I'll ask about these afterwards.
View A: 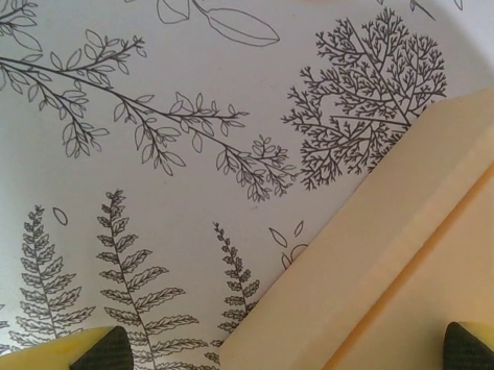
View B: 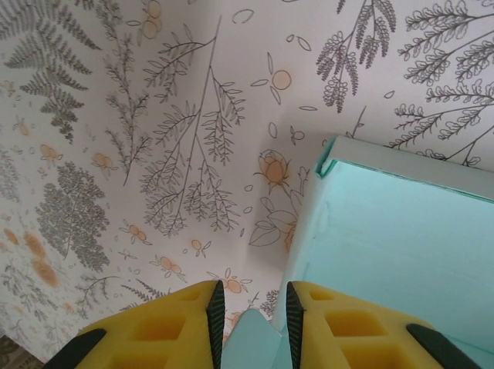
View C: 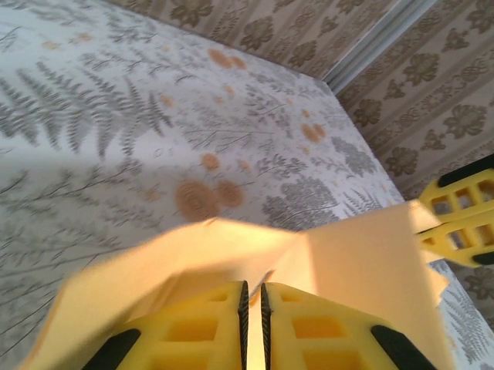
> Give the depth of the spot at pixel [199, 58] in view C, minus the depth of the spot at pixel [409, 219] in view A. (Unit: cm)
31.8 centimetres
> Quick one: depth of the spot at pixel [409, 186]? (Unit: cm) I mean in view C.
Approximately 64.6 centimetres
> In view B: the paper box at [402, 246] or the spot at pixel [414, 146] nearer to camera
The spot at pixel [414, 146]
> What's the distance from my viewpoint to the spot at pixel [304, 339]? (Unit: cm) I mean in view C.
Approximately 6.0 centimetres
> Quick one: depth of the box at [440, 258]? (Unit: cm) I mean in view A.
Approximately 8.8 centimetres
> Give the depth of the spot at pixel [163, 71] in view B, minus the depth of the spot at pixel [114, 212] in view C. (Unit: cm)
-4.7 centimetres
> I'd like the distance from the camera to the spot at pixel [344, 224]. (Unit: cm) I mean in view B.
Approximately 16.4 centimetres
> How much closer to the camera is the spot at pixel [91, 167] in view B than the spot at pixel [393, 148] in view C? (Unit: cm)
43.8 centimetres
